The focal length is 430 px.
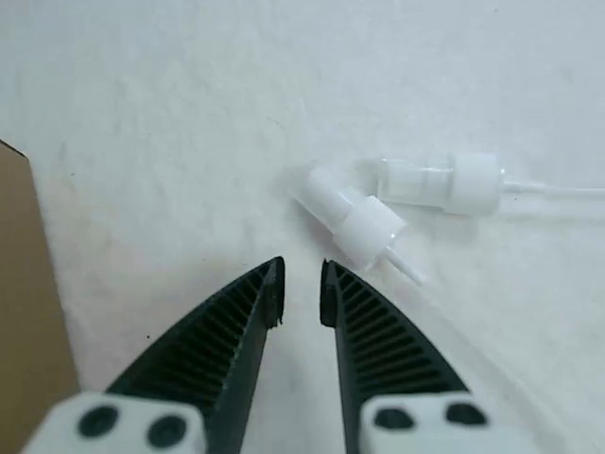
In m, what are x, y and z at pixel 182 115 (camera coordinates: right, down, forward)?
(-0.058, -0.050, 0.192)

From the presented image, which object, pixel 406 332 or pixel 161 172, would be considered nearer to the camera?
pixel 406 332

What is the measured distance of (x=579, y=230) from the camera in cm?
16.2

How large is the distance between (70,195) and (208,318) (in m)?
0.118

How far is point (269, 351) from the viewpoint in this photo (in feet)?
0.524

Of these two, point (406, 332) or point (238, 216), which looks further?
point (238, 216)

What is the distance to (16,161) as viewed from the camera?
180 mm

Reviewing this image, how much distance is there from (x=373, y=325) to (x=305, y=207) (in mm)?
69

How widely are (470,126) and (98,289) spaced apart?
16.6cm

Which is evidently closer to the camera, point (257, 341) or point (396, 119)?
point (257, 341)

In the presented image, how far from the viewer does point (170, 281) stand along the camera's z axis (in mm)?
170

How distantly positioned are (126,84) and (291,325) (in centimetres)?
13.6

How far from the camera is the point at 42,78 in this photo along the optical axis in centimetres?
20.5

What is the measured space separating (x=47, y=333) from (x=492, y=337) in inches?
6.36

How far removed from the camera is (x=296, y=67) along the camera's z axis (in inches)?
7.65

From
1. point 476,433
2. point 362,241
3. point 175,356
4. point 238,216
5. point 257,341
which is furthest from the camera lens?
point 238,216

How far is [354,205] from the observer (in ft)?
0.501

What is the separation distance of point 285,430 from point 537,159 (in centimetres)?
14.2

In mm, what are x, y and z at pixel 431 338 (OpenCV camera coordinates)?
(44, 41, 157)

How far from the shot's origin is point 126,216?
0.180 m

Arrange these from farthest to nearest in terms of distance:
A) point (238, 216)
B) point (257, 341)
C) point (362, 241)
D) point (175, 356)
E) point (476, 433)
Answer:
point (238, 216) > point (362, 241) > point (257, 341) > point (175, 356) > point (476, 433)

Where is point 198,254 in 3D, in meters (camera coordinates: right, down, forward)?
(-0.045, 0.011, 0.173)

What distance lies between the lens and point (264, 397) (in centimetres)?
15.5
